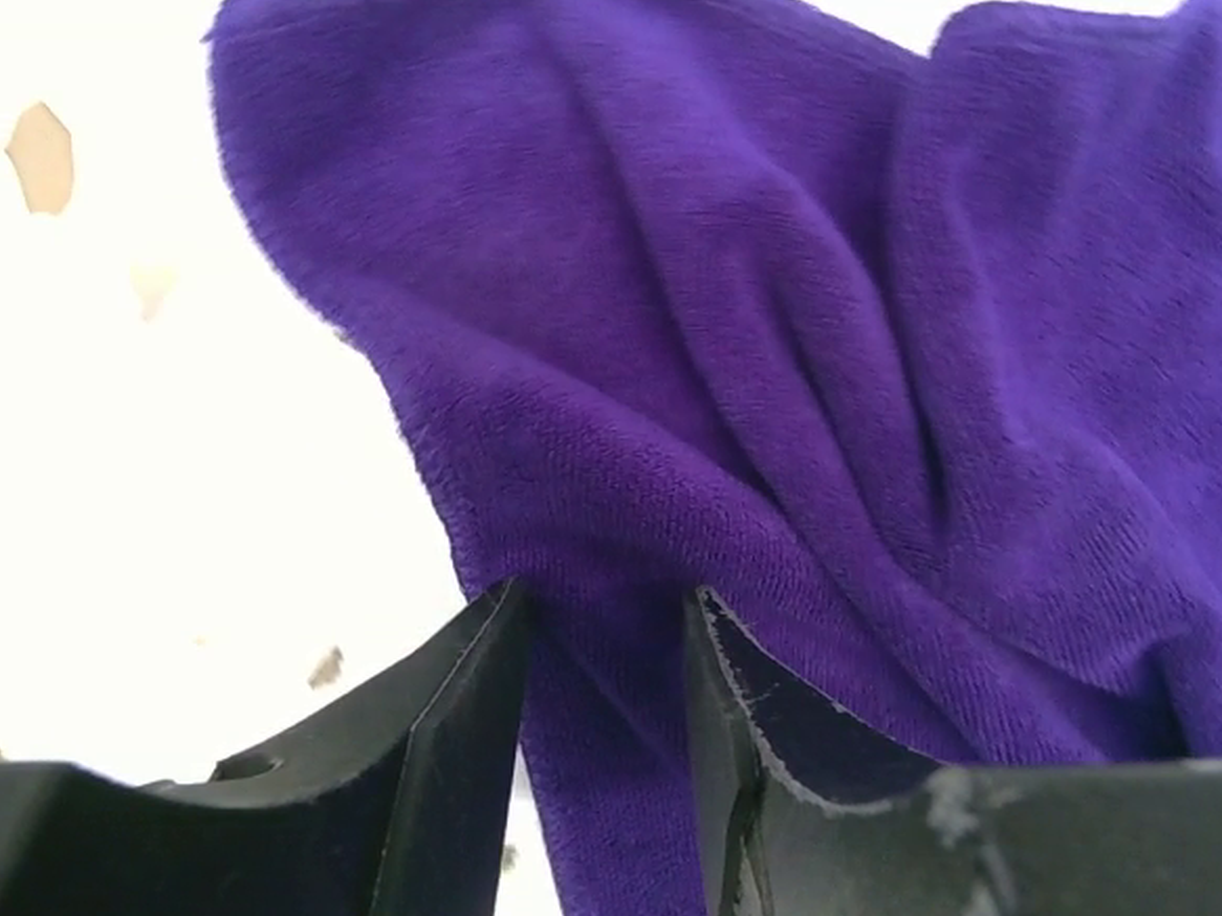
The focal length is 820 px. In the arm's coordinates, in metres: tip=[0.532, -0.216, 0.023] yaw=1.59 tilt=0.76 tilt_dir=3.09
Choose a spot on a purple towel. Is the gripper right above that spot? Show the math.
Purple towel: at (743, 296)
Where the gripper would land: (601, 600)
Offset right in the image ≈ 0.024 m
Offset up in the image ≈ 0.055 m
Image right, in the arm's axes = (cos(yaw), sin(yaw)) = (cos(1.59), sin(1.59)) = (-0.019, 1.000)
Image up, in the arm's axes = (-sin(yaw), cos(yaw)) = (-1.000, -0.019)
Move = offset right · image right + offset up · image up = 0.024 · (-0.019, 1.000) + 0.055 · (-1.000, -0.019) = (-0.055, 0.023) m
Target = tip + move = (0.532, -0.216) + (-0.055, 0.023) = (0.477, -0.193) m
Length of the move = √((-0.055)² + 0.023²) = 0.060 m
Lined up (within 0.02 m)? 0.060 ≥ 0.02, so no
